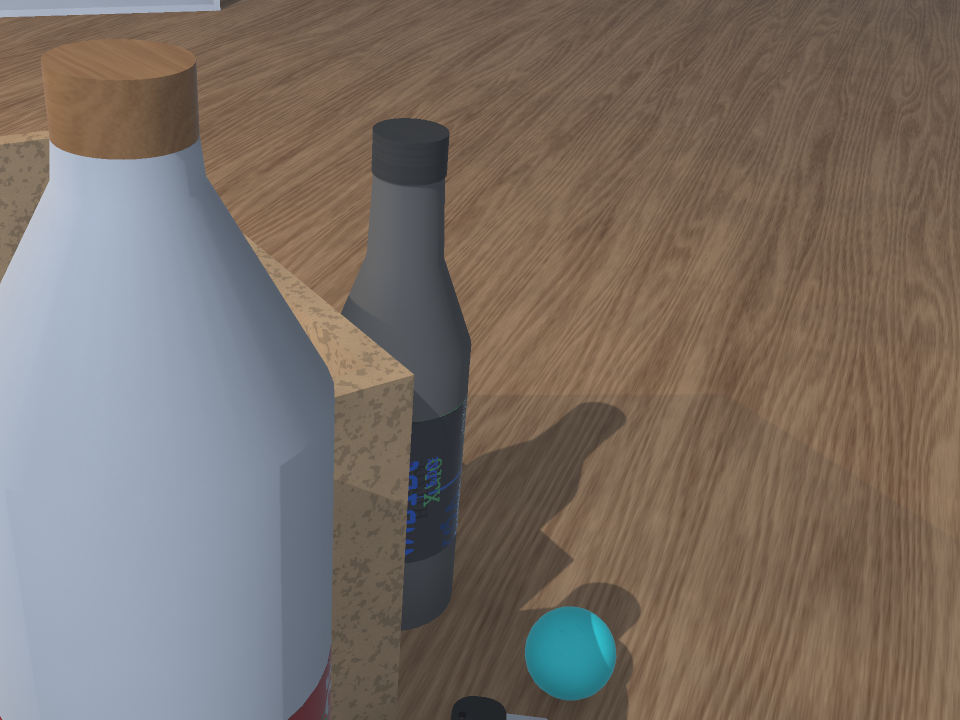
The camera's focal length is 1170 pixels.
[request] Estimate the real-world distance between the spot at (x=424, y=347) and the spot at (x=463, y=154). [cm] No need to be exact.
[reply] 67
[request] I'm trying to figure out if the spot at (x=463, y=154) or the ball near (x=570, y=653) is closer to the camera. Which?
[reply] ball near (x=570, y=653)
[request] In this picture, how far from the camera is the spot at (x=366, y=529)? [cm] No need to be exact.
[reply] 44
